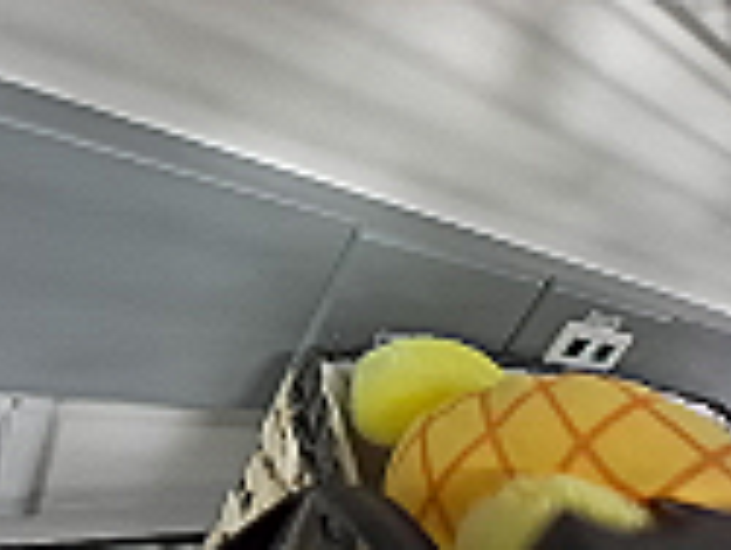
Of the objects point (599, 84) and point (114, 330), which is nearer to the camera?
point (114, 330)

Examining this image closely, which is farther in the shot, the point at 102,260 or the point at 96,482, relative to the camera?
the point at 96,482

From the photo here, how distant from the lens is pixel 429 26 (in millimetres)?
253

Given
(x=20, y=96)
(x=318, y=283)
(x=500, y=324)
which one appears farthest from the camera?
(x=500, y=324)

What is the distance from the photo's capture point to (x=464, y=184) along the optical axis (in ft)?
1.021

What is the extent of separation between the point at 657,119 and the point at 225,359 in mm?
301

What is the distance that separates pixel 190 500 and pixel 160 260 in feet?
0.743

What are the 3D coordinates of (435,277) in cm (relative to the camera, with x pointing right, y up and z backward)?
(3.8, -0.2, -28.3)

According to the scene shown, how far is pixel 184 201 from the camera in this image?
0.217 m

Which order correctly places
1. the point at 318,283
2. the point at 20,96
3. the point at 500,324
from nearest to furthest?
the point at 20,96, the point at 318,283, the point at 500,324

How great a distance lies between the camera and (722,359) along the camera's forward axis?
0.436 m

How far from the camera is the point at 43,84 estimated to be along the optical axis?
0.216 meters

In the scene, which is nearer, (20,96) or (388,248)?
(20,96)

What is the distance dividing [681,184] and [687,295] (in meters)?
0.128

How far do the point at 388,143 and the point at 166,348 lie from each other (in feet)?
0.502

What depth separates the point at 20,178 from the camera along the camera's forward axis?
19.4 cm

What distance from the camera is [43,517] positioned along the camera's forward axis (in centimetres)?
33.4

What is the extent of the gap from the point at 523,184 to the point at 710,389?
302 millimetres

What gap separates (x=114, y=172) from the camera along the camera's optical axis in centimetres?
20.3

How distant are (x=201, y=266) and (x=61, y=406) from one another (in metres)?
0.141

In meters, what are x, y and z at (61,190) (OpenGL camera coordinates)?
(-0.113, 0.032, -0.201)

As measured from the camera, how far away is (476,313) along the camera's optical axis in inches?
12.14

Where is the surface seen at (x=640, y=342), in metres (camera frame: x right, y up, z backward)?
(0.203, -0.050, -0.377)
